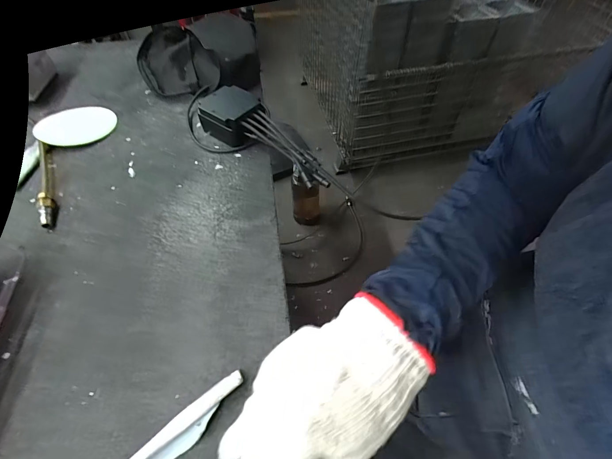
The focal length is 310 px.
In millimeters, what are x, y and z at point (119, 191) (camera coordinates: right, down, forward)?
(-259, -53, 437)

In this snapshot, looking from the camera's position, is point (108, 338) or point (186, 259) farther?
point (186, 259)

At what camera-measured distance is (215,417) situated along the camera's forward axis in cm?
26.9

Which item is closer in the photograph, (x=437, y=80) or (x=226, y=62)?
(x=226, y=62)

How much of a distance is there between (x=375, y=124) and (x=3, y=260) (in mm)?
1269

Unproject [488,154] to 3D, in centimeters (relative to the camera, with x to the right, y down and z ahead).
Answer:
(16.1, -6.7, 27.8)

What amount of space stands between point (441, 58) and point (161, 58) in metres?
1.039

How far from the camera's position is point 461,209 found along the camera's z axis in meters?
0.277

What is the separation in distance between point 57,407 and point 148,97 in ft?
1.636

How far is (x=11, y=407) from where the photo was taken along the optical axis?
0.278m

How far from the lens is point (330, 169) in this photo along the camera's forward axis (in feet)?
5.901

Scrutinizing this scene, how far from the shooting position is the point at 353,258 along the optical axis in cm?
125.3

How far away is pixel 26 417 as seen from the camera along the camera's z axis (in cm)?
27.4

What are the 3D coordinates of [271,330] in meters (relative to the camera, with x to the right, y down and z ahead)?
(-0.035, 0.101, 0.314)

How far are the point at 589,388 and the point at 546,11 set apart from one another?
1.691m

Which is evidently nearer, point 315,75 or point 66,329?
point 66,329

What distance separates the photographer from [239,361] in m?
0.297

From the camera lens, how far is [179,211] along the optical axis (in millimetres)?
411

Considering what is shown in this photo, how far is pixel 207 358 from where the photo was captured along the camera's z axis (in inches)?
11.83

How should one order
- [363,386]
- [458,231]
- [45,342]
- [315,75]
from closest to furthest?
[363,386] → [458,231] → [45,342] → [315,75]

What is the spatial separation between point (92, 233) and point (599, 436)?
0.492 metres

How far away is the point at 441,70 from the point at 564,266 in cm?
123.3

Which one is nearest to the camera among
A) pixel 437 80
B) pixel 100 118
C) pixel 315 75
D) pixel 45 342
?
pixel 45 342
